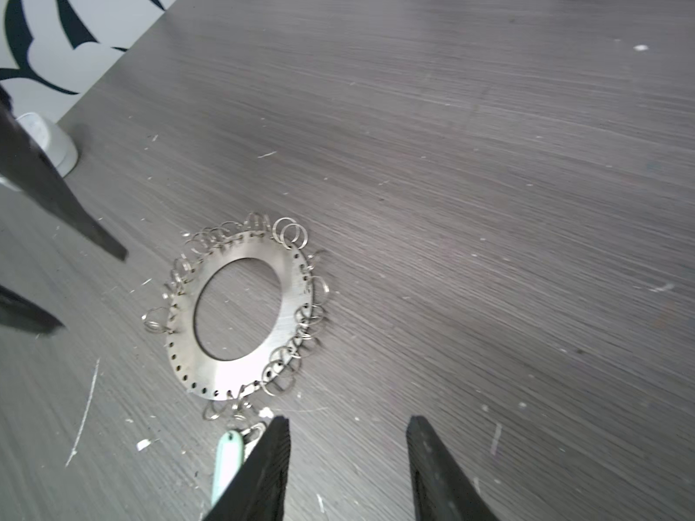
Does pixel (119,80) appear closer to the camera than pixel (339,45) in this picture?
(a) No (b) Yes
-> a
pixel (197,26) further from lens than pixel (352,293)
(a) Yes (b) No
-> a
distance camera pixel (332,377)
(a) 21.0 cm (b) 42.8 cm
-> a
Of pixel (500,109) and pixel (356,346), which sits deeper in the scene?
(a) pixel (356,346) (b) pixel (500,109)
-> b
